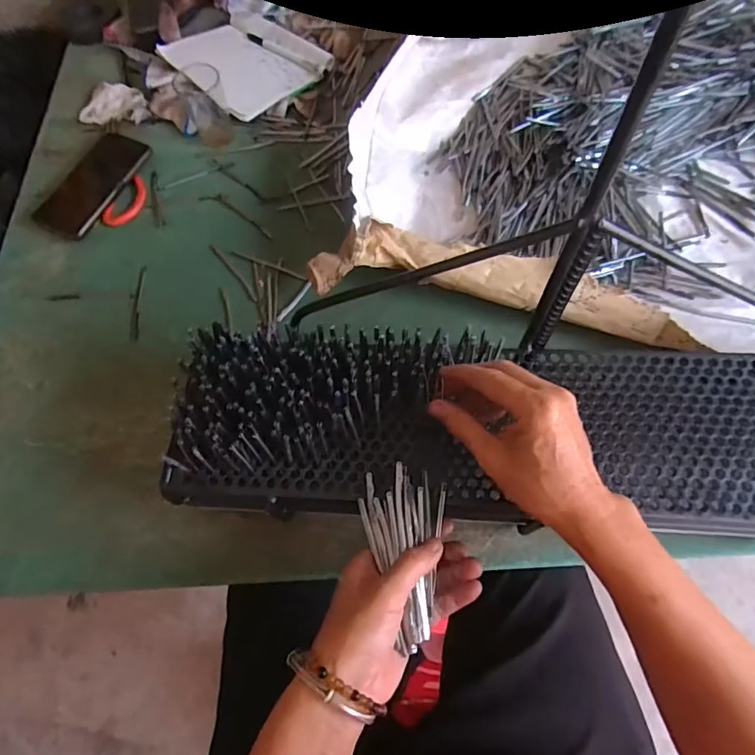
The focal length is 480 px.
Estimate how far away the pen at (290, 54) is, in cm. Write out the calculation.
Edge pixels: (246, 34), (324, 72)
Physical size parallel to the image plane ~ 12.4 cm
Size in pixels = sqrt((324 - 246)**2 + (72 - 34)**2) = 87 px
Distance = focal length * physical size / size in pixels = 480 * 12.4 / 87 = 68.4 cm
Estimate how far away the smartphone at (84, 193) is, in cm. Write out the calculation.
Edge pixels: (131, 139), (51, 232)
Physical size parallel to the image plane ~ 15.7 cm
Size in pixels = sqrt((131 - 51)**2 + (232 - 139)**2) = 123 px
Distance = focal length * physical size / size in pixels = 480 * 15.7 / 123 = 61.3 cm
